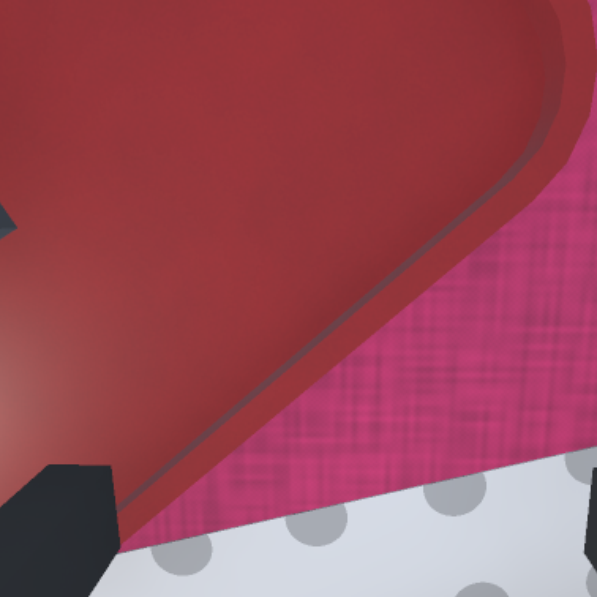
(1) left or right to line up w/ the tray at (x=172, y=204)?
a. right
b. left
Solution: b
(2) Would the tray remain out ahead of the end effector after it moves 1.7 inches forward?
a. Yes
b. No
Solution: b
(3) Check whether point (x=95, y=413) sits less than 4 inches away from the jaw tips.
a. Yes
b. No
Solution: a
